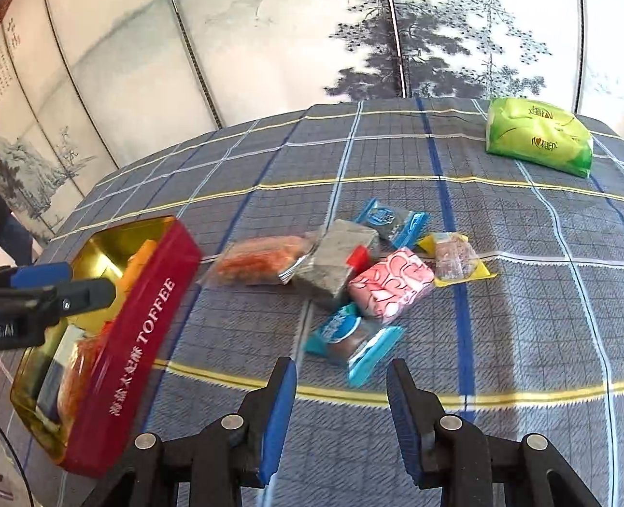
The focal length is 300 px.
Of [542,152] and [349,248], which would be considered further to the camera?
[542,152]

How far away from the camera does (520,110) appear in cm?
25.4

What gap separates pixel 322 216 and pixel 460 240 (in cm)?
13.0

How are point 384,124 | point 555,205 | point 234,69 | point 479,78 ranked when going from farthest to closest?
point 234,69, point 479,78, point 384,124, point 555,205

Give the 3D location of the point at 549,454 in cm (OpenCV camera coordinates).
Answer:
(6.0, 5.0, 4.4)

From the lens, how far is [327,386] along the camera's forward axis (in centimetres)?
16.2

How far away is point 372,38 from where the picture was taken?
513 mm

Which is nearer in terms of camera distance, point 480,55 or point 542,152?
point 542,152

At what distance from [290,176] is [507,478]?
0.340 metres

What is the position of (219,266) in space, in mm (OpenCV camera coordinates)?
(-76, 9, 236)

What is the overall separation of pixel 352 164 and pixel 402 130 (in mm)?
112

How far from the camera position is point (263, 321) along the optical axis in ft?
0.683

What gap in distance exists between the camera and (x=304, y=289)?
0.201m

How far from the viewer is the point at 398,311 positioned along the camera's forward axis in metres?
0.168

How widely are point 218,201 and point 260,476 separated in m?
0.335

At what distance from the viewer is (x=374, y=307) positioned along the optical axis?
0.549 ft

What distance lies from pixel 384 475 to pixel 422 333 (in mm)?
89

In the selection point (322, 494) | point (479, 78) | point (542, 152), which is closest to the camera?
point (322, 494)

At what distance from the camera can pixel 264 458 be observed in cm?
6.2

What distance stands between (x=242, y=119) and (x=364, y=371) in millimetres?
776

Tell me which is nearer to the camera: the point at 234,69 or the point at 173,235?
the point at 173,235

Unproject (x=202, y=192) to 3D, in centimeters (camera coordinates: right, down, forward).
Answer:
(-15.1, -8.5, 38.4)

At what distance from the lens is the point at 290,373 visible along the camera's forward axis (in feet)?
0.322
